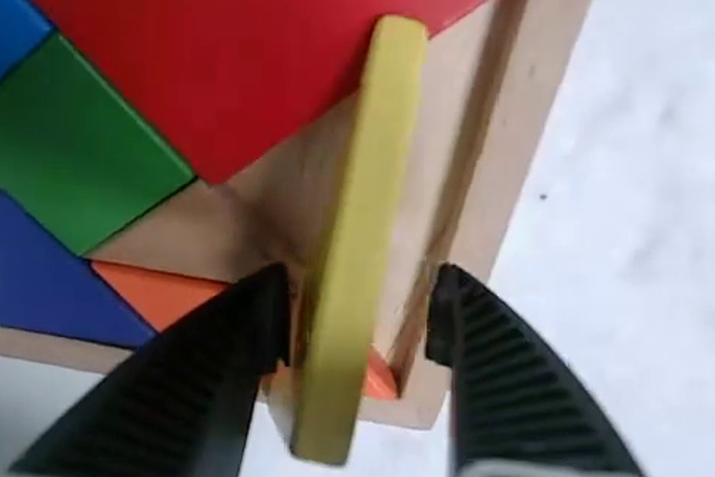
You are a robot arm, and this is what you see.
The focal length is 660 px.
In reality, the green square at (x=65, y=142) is 3.4 centimetres wide.
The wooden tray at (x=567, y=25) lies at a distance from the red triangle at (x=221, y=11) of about 5.6 centimetres.
